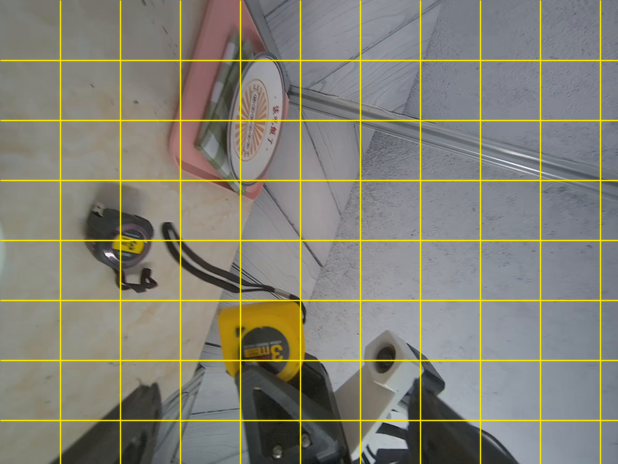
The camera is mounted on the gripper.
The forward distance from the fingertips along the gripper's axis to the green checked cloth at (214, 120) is 33.3 cm.
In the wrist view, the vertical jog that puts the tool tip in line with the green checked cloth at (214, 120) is 7.1 cm up.
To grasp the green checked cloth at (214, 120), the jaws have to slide left.
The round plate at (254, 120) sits 44.3 cm from the gripper's fingertips.
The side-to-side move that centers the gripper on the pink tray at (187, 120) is 10.9 cm to the left.
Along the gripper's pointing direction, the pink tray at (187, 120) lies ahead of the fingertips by 30.2 cm.
